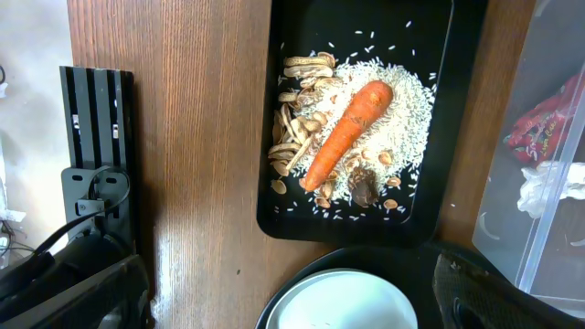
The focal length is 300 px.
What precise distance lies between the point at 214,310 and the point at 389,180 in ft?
0.895

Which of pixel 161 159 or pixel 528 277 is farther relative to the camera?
pixel 161 159

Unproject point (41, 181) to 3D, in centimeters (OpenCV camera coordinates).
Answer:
(-28.8, 1.8, 33.5)

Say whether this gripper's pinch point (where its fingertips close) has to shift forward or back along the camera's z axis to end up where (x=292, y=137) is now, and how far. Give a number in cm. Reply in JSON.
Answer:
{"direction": "forward", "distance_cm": 22.5}

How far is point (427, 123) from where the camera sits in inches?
12.68

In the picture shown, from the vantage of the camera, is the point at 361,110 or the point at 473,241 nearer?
the point at 361,110

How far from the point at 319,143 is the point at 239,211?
121 millimetres

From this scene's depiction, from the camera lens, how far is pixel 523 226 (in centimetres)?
29.1

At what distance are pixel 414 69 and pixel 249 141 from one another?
0.624ft

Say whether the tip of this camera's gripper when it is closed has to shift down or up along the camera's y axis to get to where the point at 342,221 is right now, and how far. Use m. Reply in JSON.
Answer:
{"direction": "down", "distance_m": 0.032}

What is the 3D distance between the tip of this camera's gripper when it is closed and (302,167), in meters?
0.237

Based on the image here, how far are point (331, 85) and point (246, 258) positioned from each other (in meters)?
0.225

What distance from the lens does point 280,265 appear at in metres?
0.363

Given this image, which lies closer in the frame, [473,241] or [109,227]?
[109,227]

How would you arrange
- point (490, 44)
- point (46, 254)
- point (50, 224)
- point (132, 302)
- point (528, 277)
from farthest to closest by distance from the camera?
1. point (50, 224)
2. point (490, 44)
3. point (528, 277)
4. point (46, 254)
5. point (132, 302)

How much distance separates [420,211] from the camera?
33.9cm

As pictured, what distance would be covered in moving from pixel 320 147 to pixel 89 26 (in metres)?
0.266

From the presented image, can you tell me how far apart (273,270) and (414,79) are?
271 millimetres

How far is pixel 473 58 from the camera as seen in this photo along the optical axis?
0.958 ft

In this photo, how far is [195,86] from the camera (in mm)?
311

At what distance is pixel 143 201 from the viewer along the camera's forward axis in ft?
1.120

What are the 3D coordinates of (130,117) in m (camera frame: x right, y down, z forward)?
(-0.171, -0.051, 0.309)

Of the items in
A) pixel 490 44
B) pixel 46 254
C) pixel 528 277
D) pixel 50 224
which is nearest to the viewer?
pixel 46 254

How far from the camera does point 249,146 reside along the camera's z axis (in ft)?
1.076

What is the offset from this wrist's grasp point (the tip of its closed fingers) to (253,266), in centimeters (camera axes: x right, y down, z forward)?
(-4.8, 9.0, 26.8)

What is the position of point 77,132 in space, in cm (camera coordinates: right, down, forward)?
(-22.5, -3.4, 30.5)

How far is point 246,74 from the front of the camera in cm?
30.9
